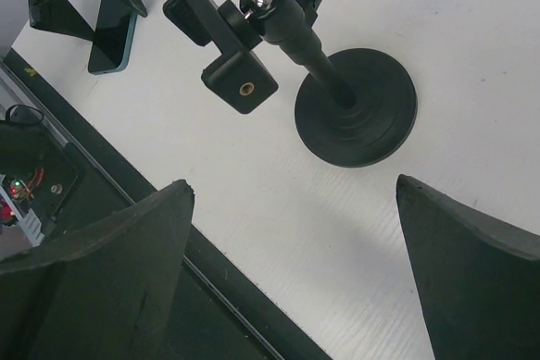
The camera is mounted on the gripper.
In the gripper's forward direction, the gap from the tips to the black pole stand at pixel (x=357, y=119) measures 132 mm.
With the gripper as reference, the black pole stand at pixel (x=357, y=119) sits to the right.
